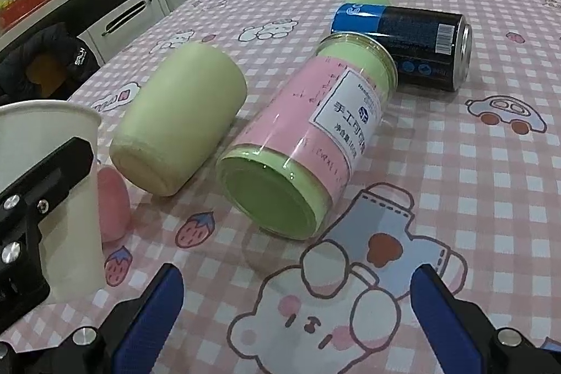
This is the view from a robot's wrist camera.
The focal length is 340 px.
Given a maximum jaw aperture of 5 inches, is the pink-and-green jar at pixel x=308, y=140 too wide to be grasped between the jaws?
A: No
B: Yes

A

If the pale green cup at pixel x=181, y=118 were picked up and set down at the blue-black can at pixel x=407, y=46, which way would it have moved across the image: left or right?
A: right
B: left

A

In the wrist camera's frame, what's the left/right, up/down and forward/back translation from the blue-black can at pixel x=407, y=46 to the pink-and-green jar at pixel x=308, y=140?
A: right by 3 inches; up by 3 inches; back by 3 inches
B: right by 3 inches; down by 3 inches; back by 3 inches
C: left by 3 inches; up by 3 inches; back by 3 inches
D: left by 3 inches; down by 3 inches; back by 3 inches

D

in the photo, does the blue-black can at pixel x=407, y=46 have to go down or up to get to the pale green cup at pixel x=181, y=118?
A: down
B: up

A

